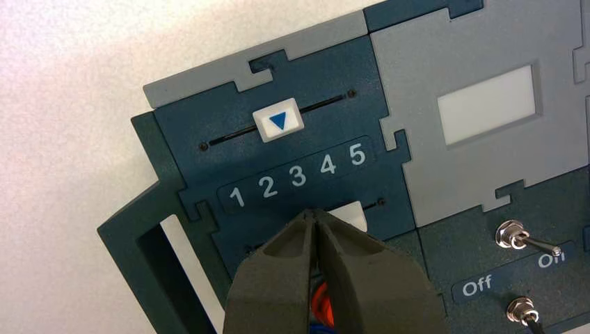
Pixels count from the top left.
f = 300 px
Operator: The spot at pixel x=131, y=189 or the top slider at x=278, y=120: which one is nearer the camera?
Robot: The top slider at x=278, y=120 is closer to the camera.
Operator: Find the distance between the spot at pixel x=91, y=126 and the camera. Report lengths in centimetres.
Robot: Somewhere near 20.8 centimetres.
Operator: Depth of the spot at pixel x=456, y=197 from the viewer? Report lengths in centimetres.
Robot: The depth is 15.6 centimetres.
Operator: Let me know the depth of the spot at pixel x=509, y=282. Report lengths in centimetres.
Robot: Around 17.4 centimetres.
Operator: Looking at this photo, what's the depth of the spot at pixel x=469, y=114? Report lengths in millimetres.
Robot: It's roughly 146 millimetres from the lens.
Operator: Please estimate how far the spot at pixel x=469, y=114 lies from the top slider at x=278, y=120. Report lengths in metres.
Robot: Looks like 0.095 metres.
